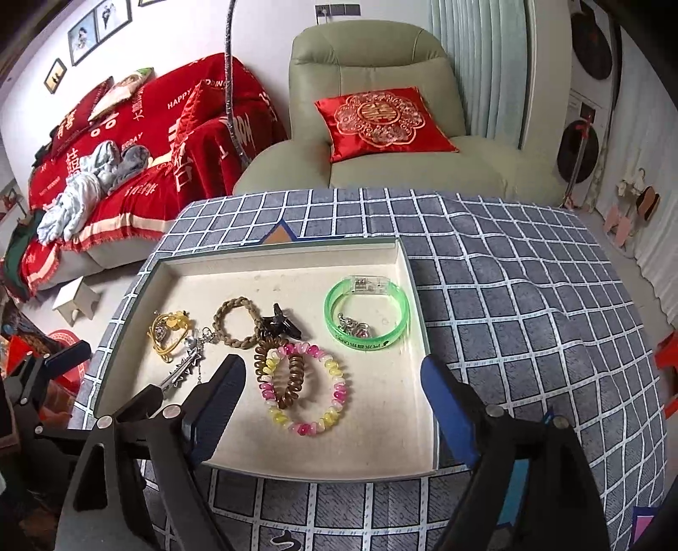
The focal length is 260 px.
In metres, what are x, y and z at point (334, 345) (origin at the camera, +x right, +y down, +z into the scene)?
(0.002, 0.047, 0.216)

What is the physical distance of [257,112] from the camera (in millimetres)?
997

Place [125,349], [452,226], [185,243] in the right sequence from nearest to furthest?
[125,349] < [452,226] < [185,243]

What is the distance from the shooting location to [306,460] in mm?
157

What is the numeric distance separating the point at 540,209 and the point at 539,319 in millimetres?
260

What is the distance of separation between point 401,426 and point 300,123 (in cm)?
111.0

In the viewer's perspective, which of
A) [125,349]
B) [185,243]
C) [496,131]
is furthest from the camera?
[496,131]

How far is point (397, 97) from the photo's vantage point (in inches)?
29.15

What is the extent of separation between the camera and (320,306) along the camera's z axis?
244 millimetres

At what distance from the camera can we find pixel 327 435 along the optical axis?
168 millimetres

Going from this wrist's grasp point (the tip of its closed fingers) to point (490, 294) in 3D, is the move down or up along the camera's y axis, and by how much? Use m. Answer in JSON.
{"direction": "up", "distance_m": 0.032}

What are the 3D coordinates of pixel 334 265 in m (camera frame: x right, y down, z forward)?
(0.002, -0.026, 0.276)

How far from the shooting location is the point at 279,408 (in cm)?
16.7

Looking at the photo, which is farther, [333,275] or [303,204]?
[303,204]

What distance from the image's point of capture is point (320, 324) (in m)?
0.231

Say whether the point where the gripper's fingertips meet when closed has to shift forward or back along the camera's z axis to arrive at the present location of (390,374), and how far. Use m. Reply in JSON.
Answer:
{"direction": "forward", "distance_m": 0.065}

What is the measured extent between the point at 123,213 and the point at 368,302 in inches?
43.30

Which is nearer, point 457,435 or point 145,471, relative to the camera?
point 457,435

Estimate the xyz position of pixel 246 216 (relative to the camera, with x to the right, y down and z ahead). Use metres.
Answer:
(-0.130, -0.111, 0.372)

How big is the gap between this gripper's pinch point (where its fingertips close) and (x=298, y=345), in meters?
0.074

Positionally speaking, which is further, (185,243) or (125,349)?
(185,243)

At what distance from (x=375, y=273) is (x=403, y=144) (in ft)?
2.047

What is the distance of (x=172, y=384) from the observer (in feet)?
0.639

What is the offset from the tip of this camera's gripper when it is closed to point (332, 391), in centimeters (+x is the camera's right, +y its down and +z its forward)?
(-0.1, 4.2, 6.0)

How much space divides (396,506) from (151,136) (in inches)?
68.44

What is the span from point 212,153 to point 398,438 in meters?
0.864

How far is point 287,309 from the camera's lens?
245mm
